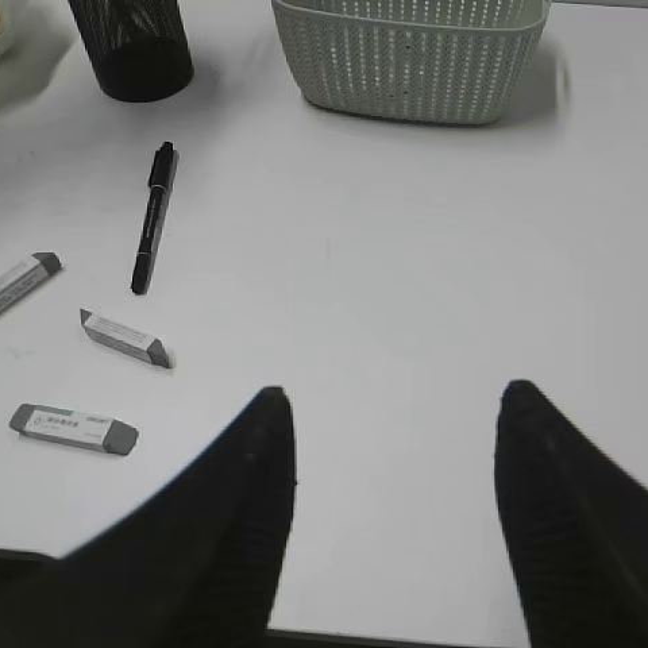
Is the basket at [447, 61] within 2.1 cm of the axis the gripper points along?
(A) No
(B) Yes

A

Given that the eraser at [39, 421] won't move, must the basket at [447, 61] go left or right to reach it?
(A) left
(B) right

A

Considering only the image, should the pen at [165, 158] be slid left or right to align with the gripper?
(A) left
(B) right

B

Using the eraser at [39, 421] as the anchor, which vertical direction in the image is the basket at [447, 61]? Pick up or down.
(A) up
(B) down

A

